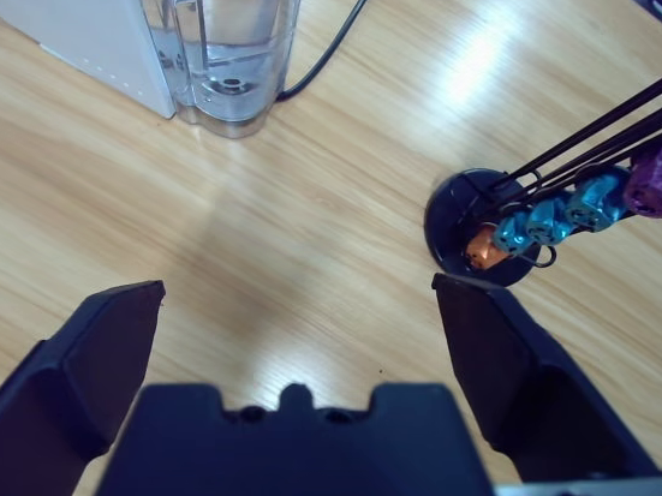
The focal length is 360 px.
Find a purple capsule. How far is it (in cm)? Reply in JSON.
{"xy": [650, 189], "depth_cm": 15.7}
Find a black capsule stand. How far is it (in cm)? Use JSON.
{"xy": [477, 197], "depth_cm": 31.7}
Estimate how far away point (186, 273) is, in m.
0.287
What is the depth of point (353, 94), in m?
0.322
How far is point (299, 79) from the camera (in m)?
0.316
